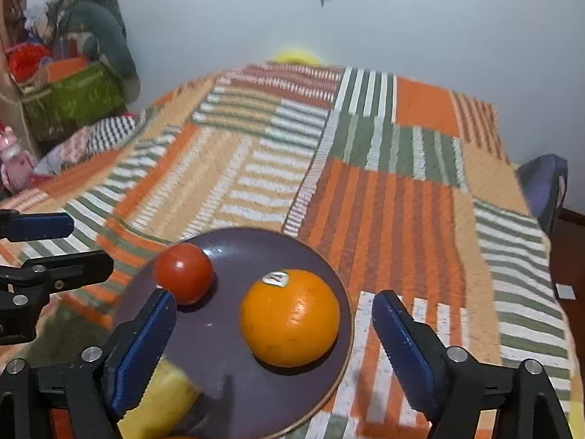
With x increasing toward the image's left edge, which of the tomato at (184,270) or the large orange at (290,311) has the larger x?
The tomato
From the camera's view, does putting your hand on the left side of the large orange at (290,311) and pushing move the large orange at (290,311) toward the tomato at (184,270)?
No
